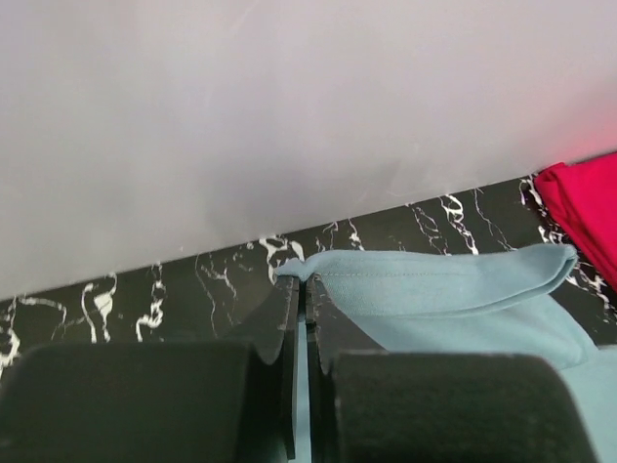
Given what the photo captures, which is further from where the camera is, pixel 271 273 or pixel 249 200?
pixel 271 273

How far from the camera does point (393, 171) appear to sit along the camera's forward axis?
1.116 ft

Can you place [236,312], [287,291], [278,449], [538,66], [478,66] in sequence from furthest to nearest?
[236,312] > [538,66] > [478,66] > [287,291] > [278,449]

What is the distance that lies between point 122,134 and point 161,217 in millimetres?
94

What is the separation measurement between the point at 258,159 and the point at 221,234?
10.5 cm

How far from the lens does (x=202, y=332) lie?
1.052 ft

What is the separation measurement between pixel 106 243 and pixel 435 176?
12.06 inches

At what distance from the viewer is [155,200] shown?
0.837 ft

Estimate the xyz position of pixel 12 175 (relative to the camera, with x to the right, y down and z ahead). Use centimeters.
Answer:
(-15.0, -2.8, 19.0)

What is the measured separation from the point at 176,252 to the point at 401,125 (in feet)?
0.71

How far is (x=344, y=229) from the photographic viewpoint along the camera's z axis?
39.9 centimetres

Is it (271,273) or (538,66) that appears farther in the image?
(271,273)

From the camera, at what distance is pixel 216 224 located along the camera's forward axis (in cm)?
31.5

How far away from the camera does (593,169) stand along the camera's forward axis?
496 millimetres

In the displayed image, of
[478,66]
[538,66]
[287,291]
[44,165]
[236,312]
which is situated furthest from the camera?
[236,312]

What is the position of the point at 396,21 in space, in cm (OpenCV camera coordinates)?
(4.4, -10.3, 18.8)

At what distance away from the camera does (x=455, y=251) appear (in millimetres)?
416

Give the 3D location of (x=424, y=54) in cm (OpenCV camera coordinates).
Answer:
(6.6, -10.1, 21.6)

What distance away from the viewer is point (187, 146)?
217mm

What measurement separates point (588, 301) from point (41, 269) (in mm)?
536

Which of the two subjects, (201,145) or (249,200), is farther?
(249,200)

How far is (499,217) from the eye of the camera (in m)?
0.45

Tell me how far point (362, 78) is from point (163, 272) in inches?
9.28
